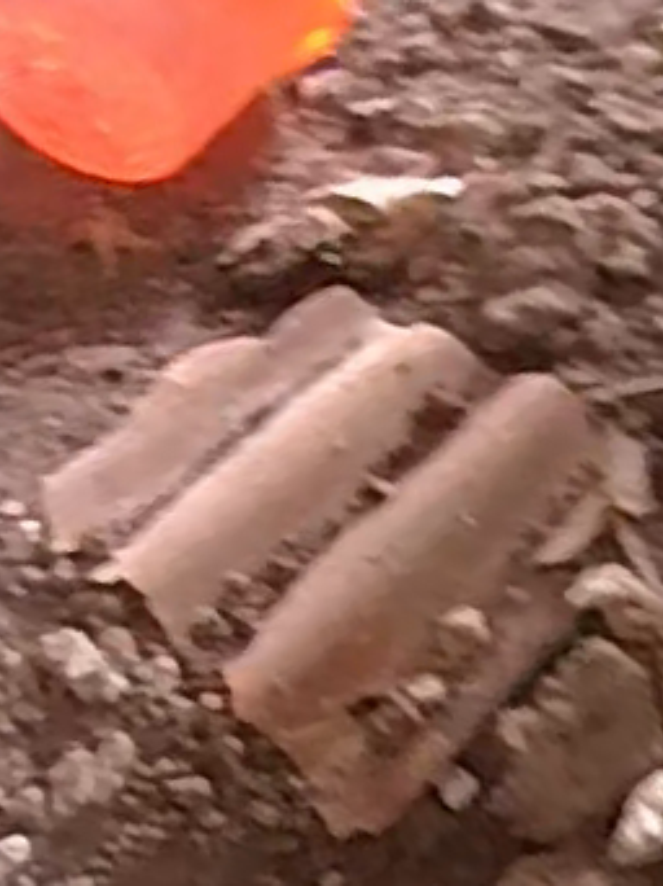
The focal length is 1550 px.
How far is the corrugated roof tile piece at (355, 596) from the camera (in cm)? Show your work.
Endpoints: (167, 363), (500, 703)
Actual span: about 23.6 cm
Span in the image = sqrt((500 - 167)^2 + (703 - 363)^2) = 476 px
Distance = focal length * actual span / span in the image = 1550 * 23.6 / 476 = 76.8 cm
